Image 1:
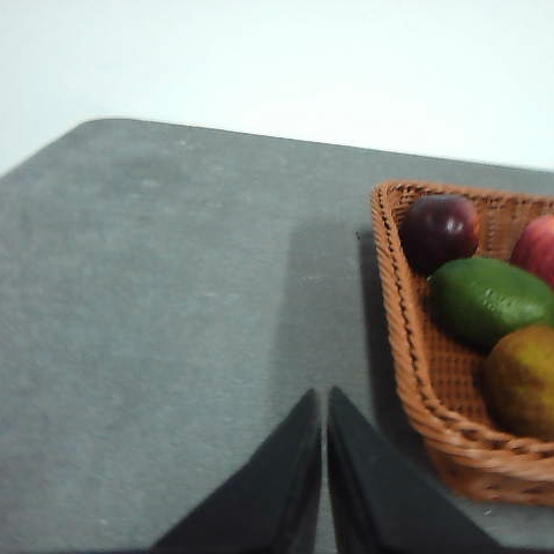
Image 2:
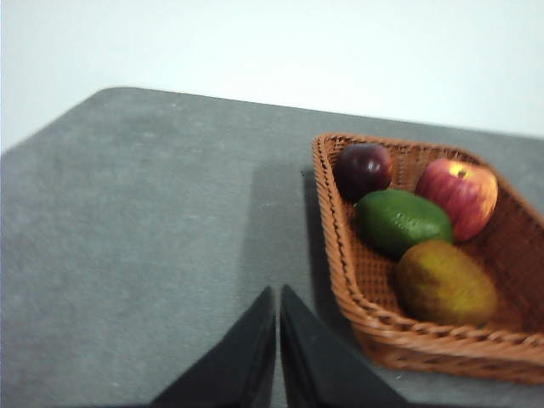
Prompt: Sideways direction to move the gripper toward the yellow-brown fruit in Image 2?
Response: right

